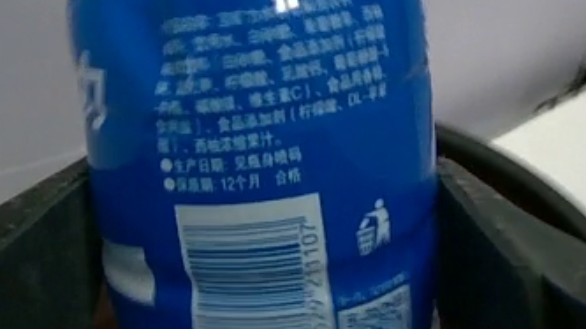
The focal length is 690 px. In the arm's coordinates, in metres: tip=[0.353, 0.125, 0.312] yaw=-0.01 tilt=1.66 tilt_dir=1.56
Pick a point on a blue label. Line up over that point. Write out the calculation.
Blue label: pixel (259, 118)
Going straight down, the gripper lands at: (266, 172)
Offset right in the image ≈ -0.002 m
Offset up in the image ≈ -0.028 m (measured in the arm's xy plane; from this camera angle, the point appears above the landing spot)
Image right, in the arm's axes = (cos(yaw), sin(yaw)) = (cos(-0.01), sin(-0.01)) = (1.000, -0.010)
Image up, in the arm's axes = (-sin(yaw), cos(yaw)) = (0.010, 1.000)
Move = offset right · image right + offset up · image up = -0.002 · (1.000, -0.010) + (-0.028) · (0.010, 1.000) = (-0.002, -0.028) m
Goal = tip + move = (0.353, 0.125) + (-0.002, -0.028) = (0.351, 0.097) m
Length of the move = √((-0.002)² + (-0.028)²) = 0.028 m
Lined up to begin with (within 0.02 m)? 0.028 ≥ 0.02, so no
